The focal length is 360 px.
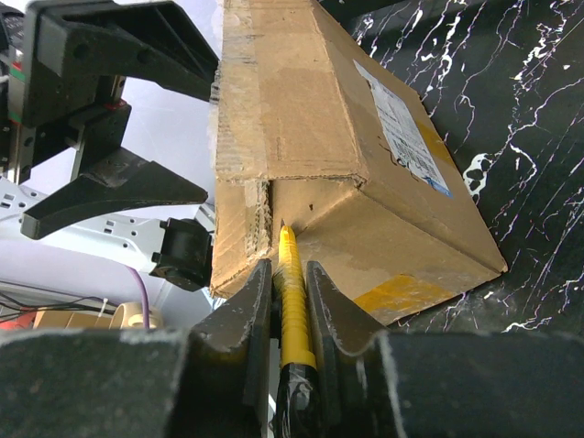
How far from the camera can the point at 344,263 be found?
0.781ft

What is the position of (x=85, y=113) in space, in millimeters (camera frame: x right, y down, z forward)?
(-130, -67, 225)

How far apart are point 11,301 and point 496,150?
0.832 m

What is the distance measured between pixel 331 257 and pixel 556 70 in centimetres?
26.2

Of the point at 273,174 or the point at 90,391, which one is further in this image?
the point at 273,174

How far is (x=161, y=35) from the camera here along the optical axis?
201 millimetres

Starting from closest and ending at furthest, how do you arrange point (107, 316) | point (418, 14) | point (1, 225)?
point (1, 225) < point (418, 14) < point (107, 316)

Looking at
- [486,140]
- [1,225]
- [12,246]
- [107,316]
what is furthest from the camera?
[107,316]

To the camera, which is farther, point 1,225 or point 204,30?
point 204,30

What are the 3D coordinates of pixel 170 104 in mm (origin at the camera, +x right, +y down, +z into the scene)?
(-247, -235, 735)

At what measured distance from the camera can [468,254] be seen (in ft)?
0.798

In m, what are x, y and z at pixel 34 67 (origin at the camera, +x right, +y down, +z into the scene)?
(-0.114, -0.067, 0.159)

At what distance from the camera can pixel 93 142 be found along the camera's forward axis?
0.239 metres

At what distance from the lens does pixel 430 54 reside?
42.6 centimetres

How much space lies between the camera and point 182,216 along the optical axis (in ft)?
2.727

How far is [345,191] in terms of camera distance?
186mm

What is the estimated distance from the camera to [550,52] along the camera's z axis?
0.313 meters

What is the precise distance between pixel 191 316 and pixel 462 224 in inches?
21.70

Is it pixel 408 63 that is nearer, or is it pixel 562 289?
pixel 562 289

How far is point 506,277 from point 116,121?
0.314 metres

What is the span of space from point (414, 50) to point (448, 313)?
32.9 cm

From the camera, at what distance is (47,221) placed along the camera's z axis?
21.7cm

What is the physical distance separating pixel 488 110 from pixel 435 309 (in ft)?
0.642
